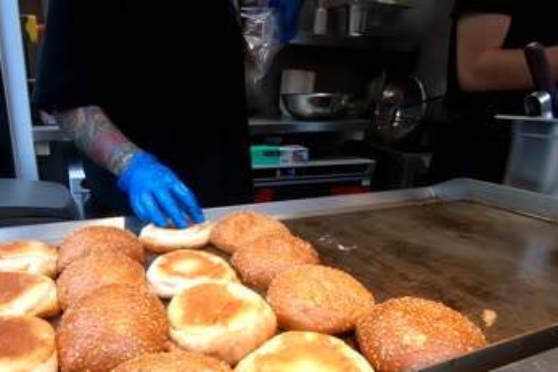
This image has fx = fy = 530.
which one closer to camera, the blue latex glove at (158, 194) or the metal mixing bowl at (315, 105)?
the blue latex glove
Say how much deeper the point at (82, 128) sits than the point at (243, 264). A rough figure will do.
212 mm
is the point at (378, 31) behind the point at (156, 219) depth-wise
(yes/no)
yes
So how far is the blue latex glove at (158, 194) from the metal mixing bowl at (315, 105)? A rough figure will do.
1303 mm
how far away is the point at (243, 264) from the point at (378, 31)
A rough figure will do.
1848 mm
